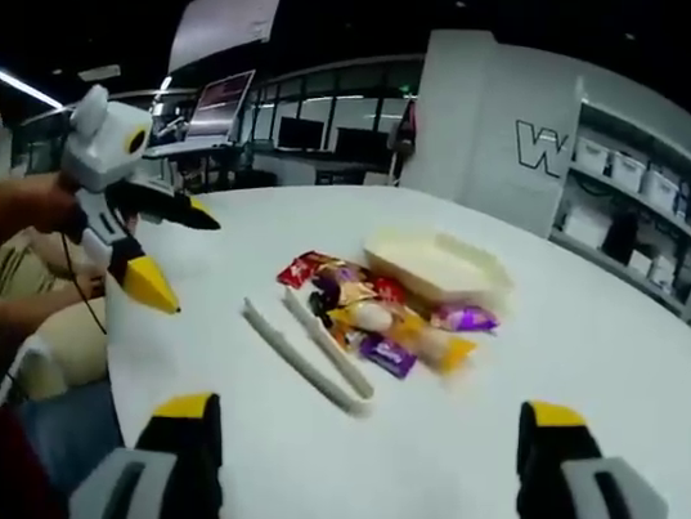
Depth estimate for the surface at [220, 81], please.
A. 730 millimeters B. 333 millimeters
A
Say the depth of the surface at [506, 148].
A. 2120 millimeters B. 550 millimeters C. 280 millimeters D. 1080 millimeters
A
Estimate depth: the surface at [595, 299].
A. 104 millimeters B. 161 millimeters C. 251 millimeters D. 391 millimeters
D
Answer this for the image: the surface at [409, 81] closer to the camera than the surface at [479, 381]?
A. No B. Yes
A
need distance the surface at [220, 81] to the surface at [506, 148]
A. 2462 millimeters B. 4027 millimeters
A
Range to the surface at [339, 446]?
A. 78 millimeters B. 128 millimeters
B
